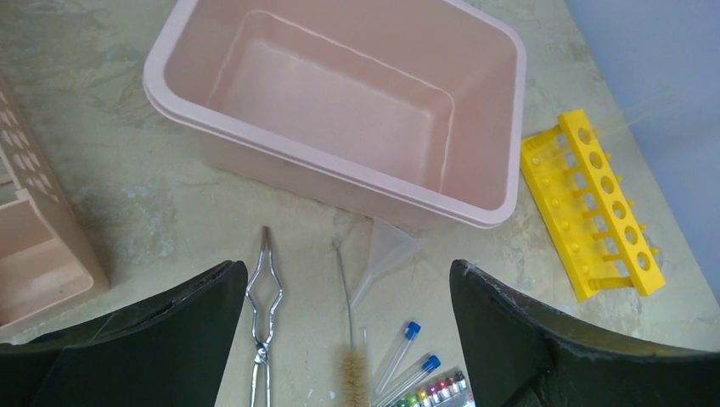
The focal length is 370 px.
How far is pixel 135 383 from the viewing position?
7.6 centimetres

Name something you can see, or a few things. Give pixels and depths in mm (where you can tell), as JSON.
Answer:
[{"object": "tubes", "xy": [397, 354], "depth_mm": 381}, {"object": "clear funnel", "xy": [385, 259]}, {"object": "pink bin", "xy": [340, 174], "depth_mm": 259}]

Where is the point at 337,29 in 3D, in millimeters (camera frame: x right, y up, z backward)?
(-30, 193, -393)

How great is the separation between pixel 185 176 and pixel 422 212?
9.16 inches

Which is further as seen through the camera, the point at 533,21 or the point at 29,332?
the point at 533,21

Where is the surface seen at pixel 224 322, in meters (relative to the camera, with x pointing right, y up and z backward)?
(-0.048, -0.040, -0.125)

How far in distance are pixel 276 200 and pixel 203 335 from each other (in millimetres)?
281

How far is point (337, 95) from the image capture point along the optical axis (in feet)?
1.43

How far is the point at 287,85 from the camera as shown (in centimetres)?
41.7

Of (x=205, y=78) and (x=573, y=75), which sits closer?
(x=205, y=78)

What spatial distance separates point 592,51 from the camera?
658 mm

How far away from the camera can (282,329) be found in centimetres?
35.0

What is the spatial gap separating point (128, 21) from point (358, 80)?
0.25 metres

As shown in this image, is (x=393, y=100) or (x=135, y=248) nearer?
(x=135, y=248)

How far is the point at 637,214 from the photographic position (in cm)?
56.9

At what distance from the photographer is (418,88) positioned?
0.44 metres

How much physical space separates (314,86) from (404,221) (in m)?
0.19

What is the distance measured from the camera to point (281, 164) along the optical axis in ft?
0.94
